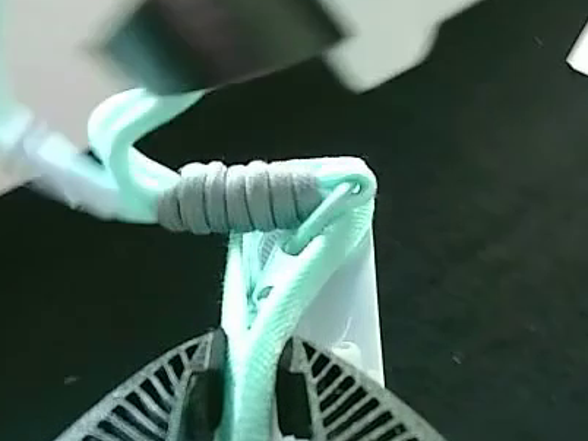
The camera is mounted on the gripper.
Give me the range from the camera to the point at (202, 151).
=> I'd say 0.529 m.
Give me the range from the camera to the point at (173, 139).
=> I'd say 0.526 m.
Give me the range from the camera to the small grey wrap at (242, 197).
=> I'd say 0.152 m.
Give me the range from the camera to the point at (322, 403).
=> I'd say 0.113 m.
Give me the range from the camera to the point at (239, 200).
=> I'd say 0.152 m.
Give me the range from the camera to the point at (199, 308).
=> I'd say 0.511 m.
